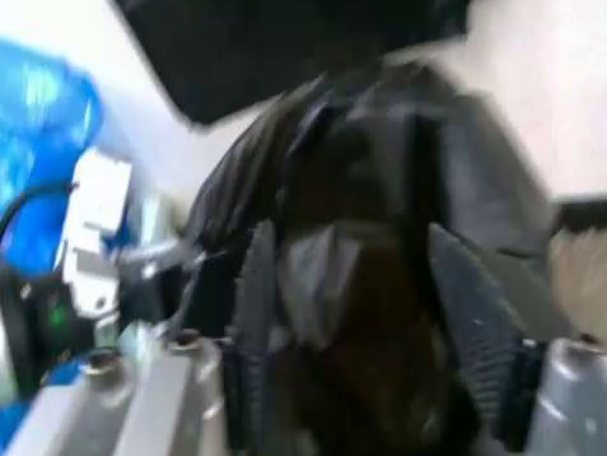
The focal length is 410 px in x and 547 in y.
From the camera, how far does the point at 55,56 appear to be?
0.632 meters

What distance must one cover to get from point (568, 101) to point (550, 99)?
18mm

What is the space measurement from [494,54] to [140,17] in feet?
1.234

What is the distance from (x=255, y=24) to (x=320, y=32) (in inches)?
2.61

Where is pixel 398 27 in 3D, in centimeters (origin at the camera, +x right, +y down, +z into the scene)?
(9.7, -15.2, 42.3)

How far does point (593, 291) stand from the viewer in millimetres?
530

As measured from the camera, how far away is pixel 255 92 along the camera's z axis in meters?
0.471

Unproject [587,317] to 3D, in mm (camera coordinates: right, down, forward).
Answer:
(362, 86, 517)

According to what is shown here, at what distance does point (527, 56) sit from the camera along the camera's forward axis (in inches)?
17.74

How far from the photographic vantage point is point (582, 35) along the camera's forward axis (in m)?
0.419

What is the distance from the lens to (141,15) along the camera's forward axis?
41.0 centimetres

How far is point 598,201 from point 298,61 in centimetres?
42.5

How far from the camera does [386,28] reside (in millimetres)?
424

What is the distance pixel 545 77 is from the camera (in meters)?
0.460

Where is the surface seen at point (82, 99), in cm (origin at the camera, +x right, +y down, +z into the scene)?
(-34.7, -14.9, 64.1)

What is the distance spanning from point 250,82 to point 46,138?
0.356 metres

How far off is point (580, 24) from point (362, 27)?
218 millimetres

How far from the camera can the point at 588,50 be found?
0.427 meters
